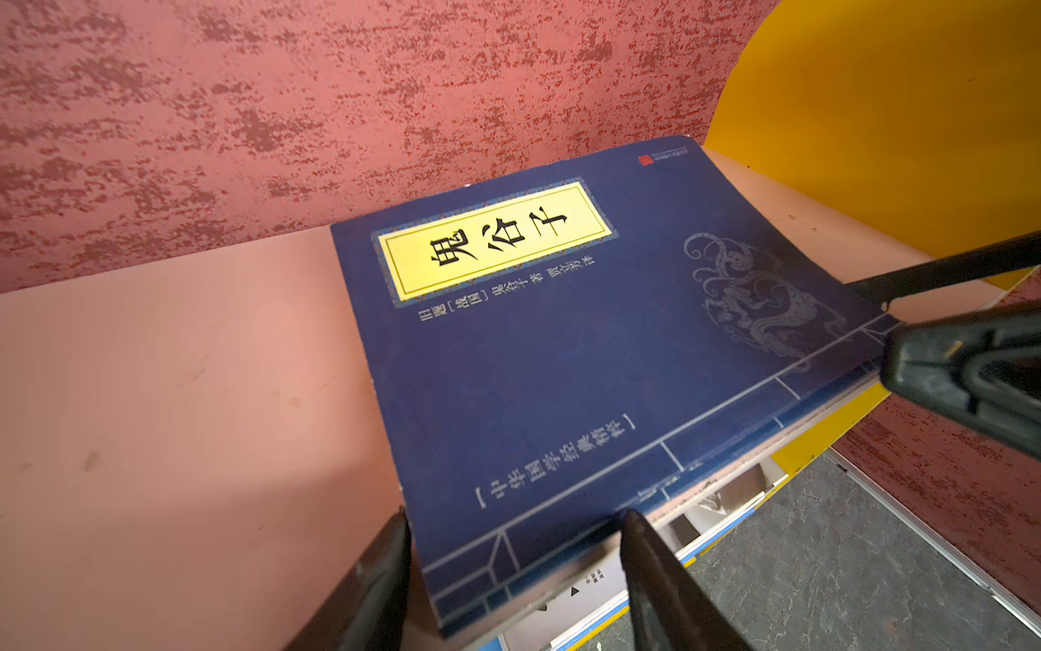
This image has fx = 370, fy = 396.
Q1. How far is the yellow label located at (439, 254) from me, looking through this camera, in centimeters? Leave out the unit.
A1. 13.9

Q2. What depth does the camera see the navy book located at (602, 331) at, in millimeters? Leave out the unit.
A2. 127

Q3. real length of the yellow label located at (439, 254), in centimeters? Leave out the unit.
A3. 9.0

